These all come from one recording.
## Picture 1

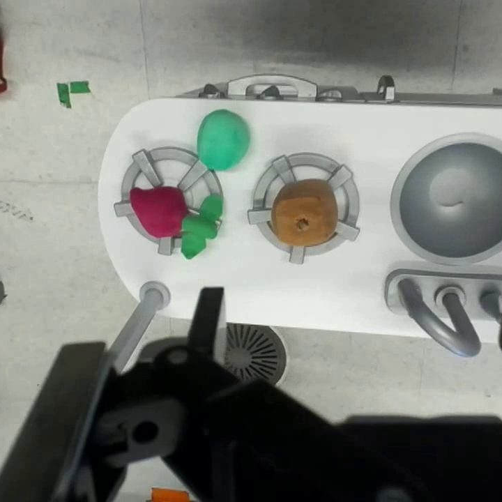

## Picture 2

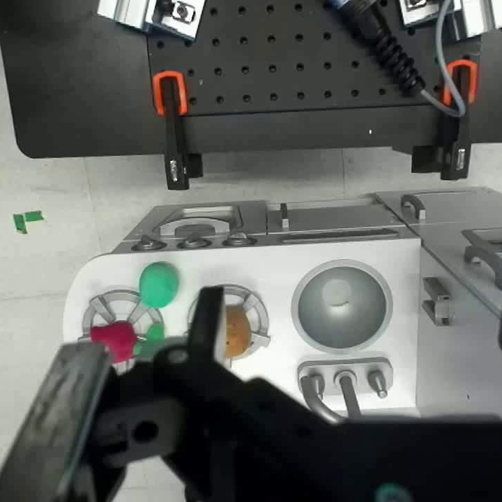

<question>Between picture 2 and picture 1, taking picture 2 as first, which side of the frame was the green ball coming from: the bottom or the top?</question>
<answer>the bottom</answer>
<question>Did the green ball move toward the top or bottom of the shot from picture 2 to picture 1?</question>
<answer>top</answer>
